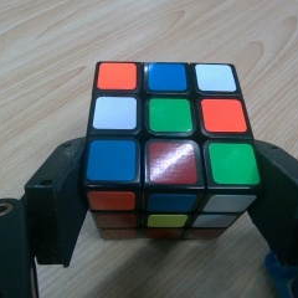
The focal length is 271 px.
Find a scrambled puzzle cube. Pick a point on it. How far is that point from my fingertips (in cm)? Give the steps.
Where the fingertips would meet: at (164, 167), depth ≈ 11.4 cm
Scrambled puzzle cube: at (166, 114), depth ≈ 8.7 cm
Ahead = object depth - fingertip depth = 8.7 - 11.4 = -2.7 cm
Right of the fingertips ≈ -0.1 cm
Down from the fingertips ≈ -1.9 cm
Total distance = √(ahead² + right² + down²) = √((-2.7)² + (-0.1)² + (-1.9)²) = 3.3 cm
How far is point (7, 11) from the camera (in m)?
0.211
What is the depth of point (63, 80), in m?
0.176
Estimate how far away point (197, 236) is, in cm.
12.3
